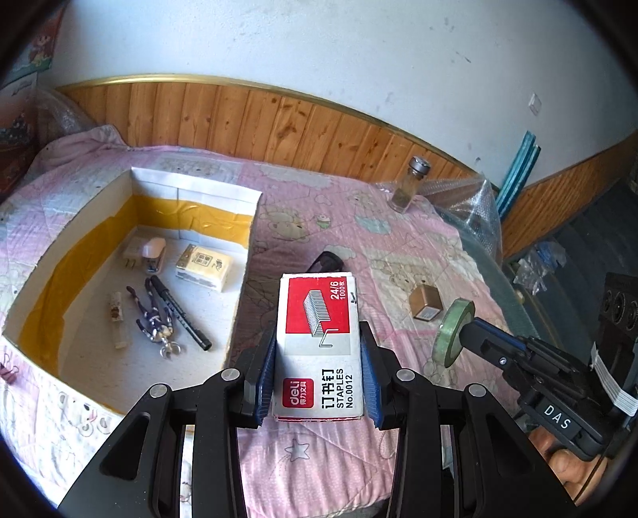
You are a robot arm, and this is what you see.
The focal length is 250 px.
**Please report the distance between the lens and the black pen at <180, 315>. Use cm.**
28 centimetres.

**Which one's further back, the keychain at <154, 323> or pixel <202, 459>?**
The keychain at <154, 323>.

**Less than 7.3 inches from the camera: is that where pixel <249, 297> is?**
No.

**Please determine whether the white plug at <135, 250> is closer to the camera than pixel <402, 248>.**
Yes.

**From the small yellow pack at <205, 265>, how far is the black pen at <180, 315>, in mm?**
82 millimetres.

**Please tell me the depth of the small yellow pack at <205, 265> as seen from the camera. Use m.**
0.33 metres.

